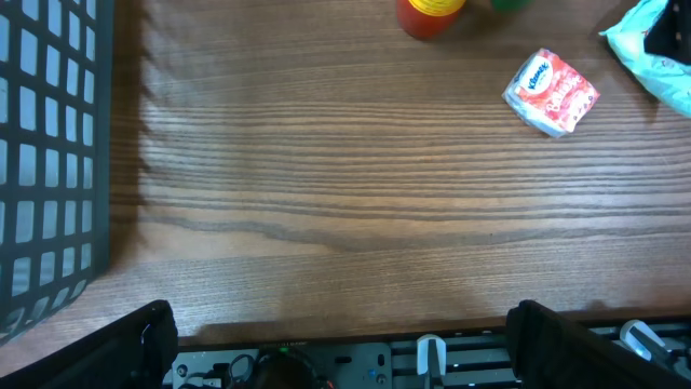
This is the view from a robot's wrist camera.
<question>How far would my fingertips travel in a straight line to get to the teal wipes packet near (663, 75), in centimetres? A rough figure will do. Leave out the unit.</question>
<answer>40</answer>
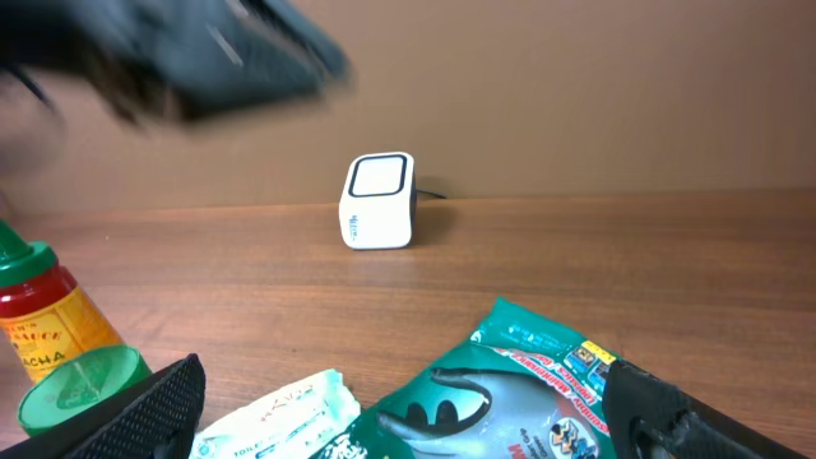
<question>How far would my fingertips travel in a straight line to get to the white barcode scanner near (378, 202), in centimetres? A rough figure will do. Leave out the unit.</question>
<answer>41</answer>
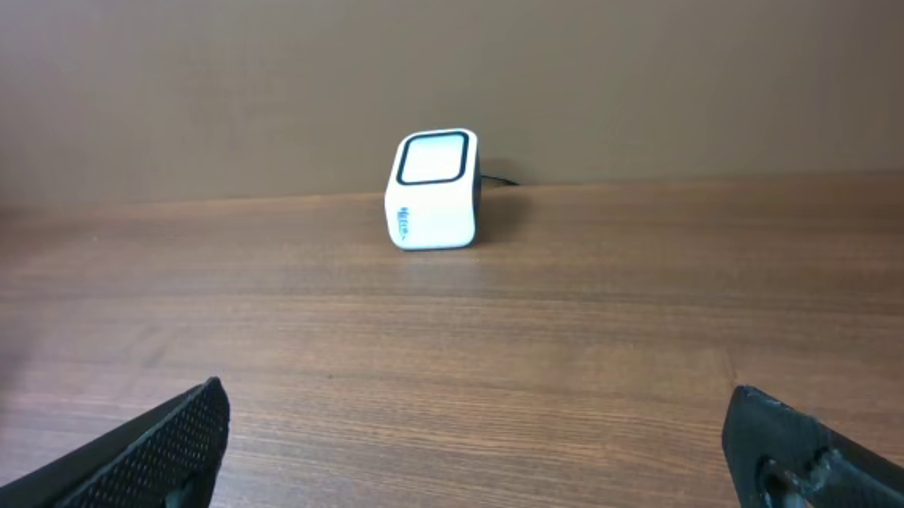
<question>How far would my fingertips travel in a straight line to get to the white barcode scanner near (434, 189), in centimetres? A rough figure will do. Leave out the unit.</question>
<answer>42</answer>
